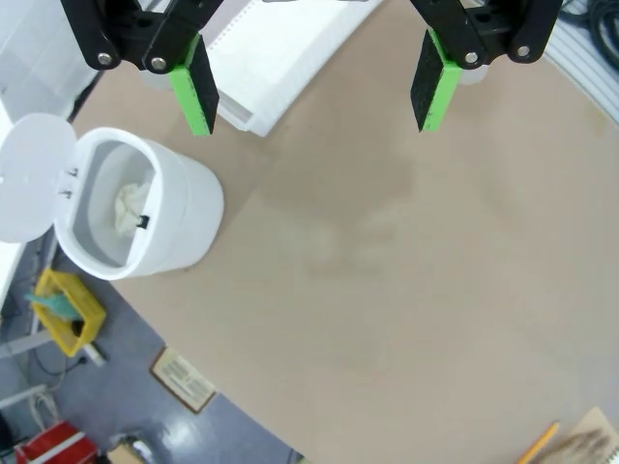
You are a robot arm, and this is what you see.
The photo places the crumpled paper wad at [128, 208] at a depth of 15 in.
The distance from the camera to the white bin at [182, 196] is 12 in.
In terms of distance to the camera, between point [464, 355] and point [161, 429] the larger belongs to point [161, 429].
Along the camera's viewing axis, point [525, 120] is 14 in out.
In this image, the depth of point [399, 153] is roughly 15 in.
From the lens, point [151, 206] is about 11 in away.
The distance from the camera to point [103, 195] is 14 in.
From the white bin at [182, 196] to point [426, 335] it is 12 in.
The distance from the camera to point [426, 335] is 14 in.
